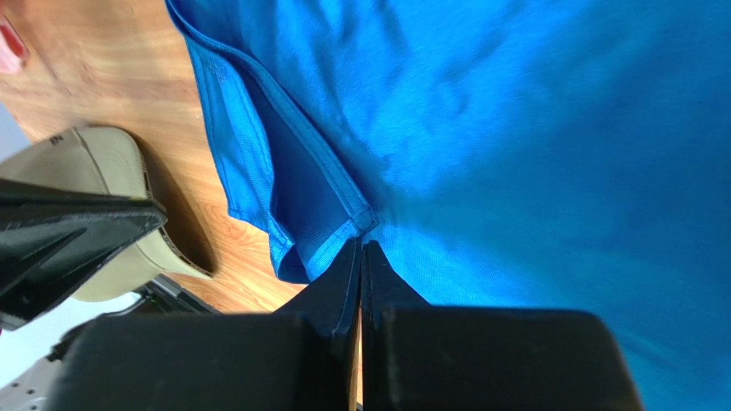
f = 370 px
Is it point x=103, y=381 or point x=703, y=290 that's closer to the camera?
Point x=103, y=381

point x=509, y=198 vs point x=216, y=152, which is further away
Point x=216, y=152

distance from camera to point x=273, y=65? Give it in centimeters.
Roughly 16.0cm

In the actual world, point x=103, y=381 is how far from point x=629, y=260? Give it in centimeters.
Roughly 12.6cm

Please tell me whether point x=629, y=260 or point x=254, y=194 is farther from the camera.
Point x=254, y=194

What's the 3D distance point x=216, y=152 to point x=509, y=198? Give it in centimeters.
Roughly 16.1cm

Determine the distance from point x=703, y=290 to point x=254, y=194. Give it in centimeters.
Roughly 18.8cm

